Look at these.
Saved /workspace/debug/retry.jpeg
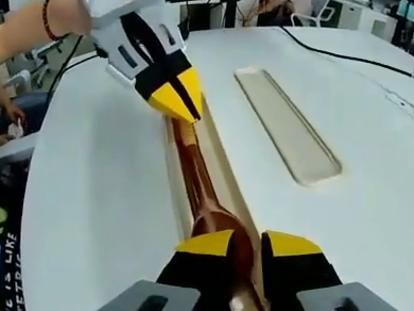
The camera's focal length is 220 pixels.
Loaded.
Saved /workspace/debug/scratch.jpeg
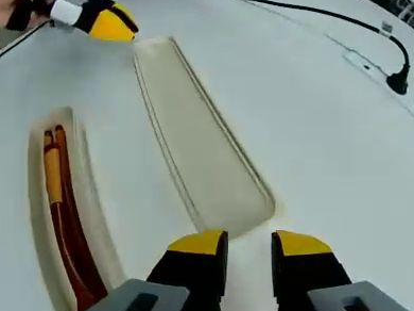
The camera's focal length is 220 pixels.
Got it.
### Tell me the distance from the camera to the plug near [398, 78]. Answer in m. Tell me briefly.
Close to 0.208 m.

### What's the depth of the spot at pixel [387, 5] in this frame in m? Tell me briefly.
Around 1.987 m.

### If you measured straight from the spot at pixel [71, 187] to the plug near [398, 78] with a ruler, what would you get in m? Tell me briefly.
About 0.391 m apart.

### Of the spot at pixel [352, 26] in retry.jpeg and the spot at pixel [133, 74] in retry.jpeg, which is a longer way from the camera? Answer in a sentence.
That would be the spot at pixel [352, 26] in retry.jpeg.

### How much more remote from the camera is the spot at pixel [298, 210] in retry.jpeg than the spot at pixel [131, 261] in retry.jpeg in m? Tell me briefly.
Just about 0.024 m.

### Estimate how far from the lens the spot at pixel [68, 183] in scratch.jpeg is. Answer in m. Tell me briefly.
Roughly 0.153 m.

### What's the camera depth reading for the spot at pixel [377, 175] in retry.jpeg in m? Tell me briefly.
Looks like 0.191 m.

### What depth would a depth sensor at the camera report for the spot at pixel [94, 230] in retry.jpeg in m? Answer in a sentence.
I'd estimate 0.170 m.

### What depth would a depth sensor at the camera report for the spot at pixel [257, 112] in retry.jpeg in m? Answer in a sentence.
Its depth is about 0.276 m.

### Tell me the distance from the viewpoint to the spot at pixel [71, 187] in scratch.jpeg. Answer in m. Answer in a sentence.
I'd estimate 0.153 m.

